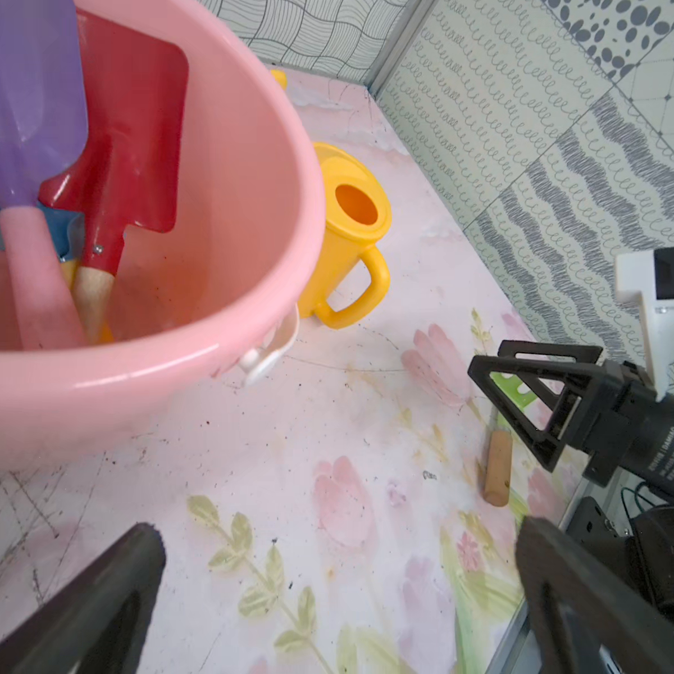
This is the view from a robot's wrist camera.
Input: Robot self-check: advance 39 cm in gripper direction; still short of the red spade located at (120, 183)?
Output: No.
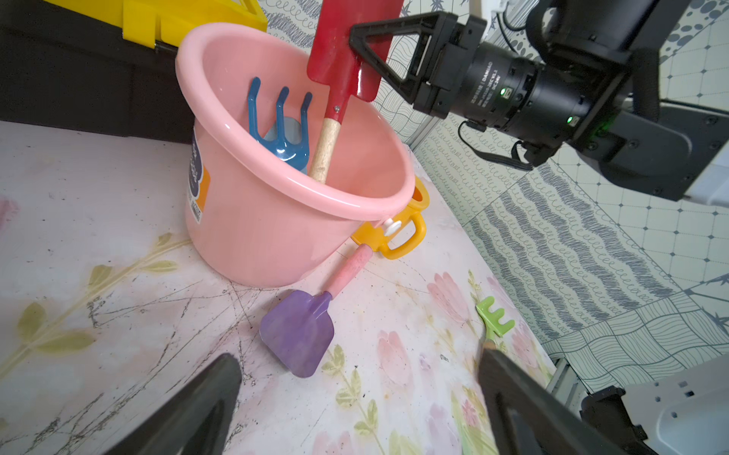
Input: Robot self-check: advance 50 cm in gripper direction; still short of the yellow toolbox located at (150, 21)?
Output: No.
